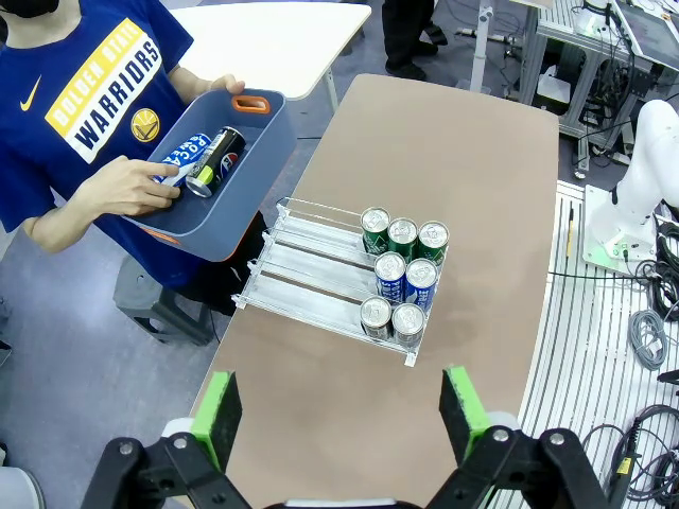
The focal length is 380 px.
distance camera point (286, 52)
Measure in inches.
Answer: 45.8 inches.
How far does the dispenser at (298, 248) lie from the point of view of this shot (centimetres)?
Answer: 81.1 centimetres.
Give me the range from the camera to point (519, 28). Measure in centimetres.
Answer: 245.4 centimetres.
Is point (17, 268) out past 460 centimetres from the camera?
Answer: No.
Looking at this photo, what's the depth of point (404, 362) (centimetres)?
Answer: 68.5 centimetres.
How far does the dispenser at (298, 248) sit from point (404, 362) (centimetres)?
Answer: 32.3 centimetres.
